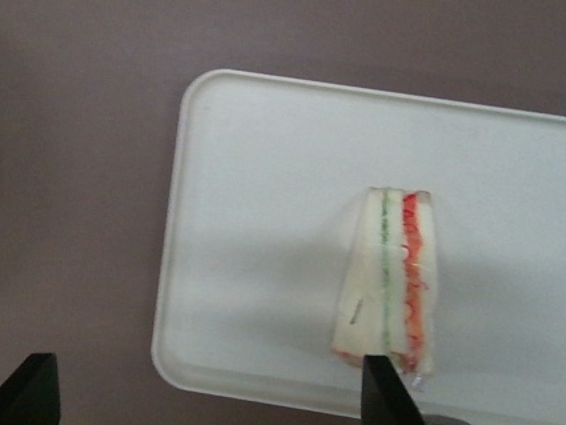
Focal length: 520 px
**The sandwich: how far in front of the fingers, along the direction the hand points? Use mm.**
249 mm

**Gripper-to-tray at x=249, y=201 alignment offset, please. Use mm.**
11 mm to the right, 3 mm up

**In this wrist-cam shot, is the sandwich on the left or the right side of the fingers?**
Right

**Let me know the depth of the tray. Use mm.**
423 mm

